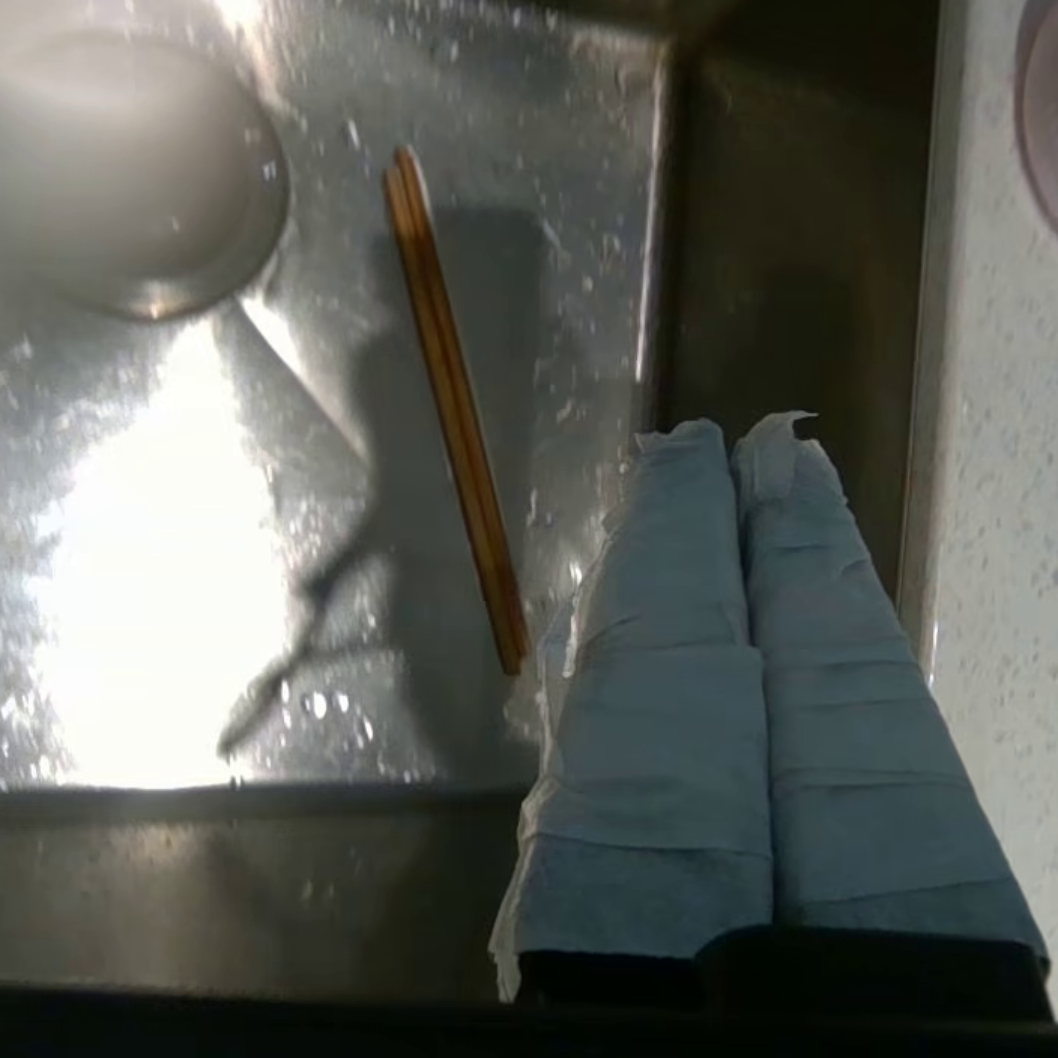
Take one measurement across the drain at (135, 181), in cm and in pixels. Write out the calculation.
True span ≈ 11.3 cm
Edges: (95, 303), (180, 48)
Apparent span = √((180 - 95)² + (303 - 48)²) = 269 px
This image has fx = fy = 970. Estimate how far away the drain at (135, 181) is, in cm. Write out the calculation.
Distance = focal length × true span / apparent span = 970 × 11.3 / 269 = 40.7 cm
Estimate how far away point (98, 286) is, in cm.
40.0
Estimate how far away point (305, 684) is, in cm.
43.5
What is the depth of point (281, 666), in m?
0.43
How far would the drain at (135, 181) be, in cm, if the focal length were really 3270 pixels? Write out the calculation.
Distance = focal length × true span / apparent span = 3270 × 11.3 / 269 = 137.4 cm
